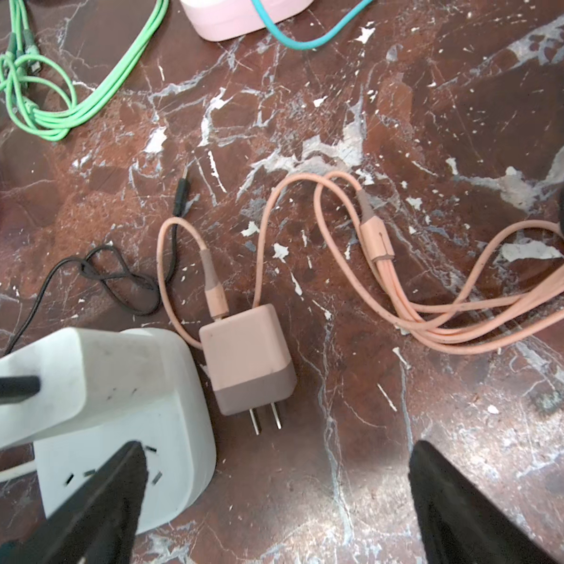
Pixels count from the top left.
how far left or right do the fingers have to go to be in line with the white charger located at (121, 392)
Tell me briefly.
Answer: Best guess: 0.063 meters left.
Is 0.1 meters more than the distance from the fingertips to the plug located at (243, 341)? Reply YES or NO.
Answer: YES
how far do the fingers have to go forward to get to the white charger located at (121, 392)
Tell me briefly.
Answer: 0.037 meters forward.
